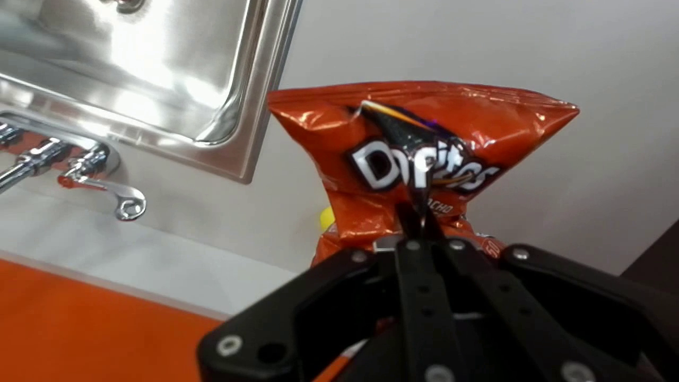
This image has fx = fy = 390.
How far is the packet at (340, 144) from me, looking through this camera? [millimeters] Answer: The packet at (340, 144) sits about 143 millimeters away.
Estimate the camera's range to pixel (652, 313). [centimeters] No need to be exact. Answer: Somewhere near 9 centimeters.
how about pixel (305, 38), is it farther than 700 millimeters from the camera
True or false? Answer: false
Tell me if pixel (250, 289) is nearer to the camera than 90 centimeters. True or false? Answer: true
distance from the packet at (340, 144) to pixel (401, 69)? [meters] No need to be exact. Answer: Straight line: 0.30 meters.
